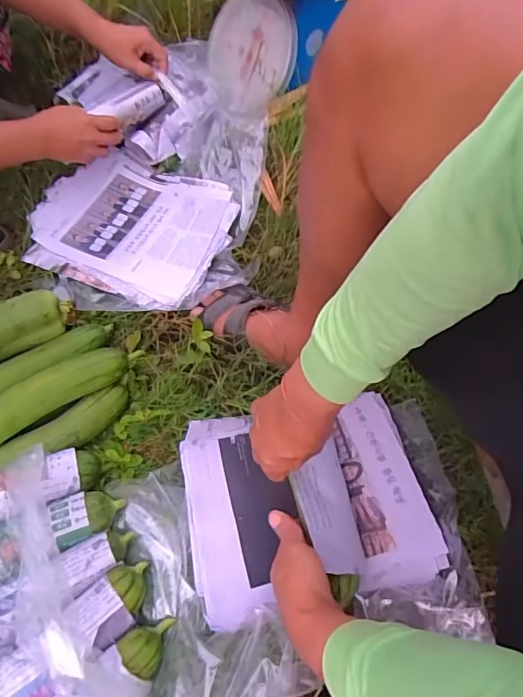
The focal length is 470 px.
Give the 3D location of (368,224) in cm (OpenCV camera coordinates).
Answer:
(8.4, -9.8, 36.8)

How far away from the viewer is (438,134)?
30.6cm

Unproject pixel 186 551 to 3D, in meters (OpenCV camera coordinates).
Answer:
(-0.087, 0.237, 0.544)

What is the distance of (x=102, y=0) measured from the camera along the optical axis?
36.95 inches

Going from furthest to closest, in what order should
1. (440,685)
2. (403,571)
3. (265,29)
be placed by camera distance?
1. (265,29)
2. (403,571)
3. (440,685)

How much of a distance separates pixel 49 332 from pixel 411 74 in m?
0.555

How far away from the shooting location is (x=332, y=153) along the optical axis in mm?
357

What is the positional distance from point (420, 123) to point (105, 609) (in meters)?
0.546

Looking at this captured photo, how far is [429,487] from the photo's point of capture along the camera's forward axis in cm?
57.4

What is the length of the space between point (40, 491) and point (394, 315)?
470 mm

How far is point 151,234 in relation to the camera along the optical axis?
0.770m

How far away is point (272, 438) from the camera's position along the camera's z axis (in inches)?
18.56

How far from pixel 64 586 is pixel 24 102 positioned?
88.4 centimetres

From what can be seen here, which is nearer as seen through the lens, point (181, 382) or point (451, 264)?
point (451, 264)

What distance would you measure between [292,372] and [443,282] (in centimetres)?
18.0

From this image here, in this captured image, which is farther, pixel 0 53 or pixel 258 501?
pixel 0 53

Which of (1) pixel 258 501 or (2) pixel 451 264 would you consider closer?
(2) pixel 451 264

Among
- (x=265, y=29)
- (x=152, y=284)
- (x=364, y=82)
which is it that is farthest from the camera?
(x=265, y=29)

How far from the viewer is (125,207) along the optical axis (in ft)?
2.626

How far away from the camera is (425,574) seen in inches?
21.27

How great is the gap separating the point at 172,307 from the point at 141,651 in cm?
42.0

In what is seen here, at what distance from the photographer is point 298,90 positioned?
82.6 centimetres

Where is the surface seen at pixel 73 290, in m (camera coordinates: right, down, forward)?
(-0.286, -0.088, 0.710)
